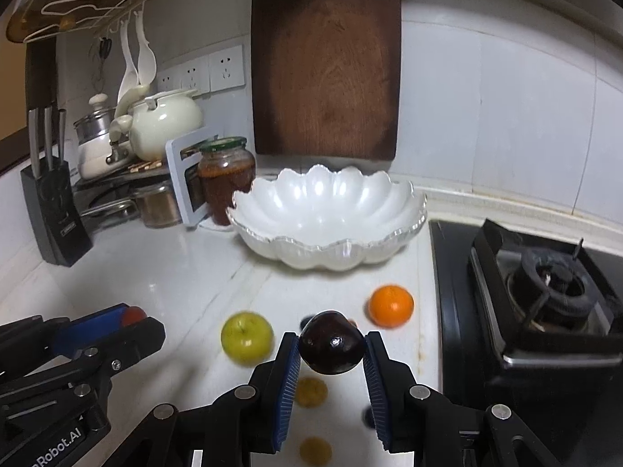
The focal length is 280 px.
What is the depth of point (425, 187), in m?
0.492
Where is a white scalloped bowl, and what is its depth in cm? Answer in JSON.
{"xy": [346, 218], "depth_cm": 46.1}
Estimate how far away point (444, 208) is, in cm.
49.2
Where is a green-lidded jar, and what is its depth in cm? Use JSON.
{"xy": [226, 167], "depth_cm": 40.3}
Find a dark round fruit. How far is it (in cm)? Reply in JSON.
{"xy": [331, 344], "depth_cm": 11.0}
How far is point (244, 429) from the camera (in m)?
0.065
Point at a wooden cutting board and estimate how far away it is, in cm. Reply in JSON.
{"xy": [326, 36], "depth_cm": 34.6}
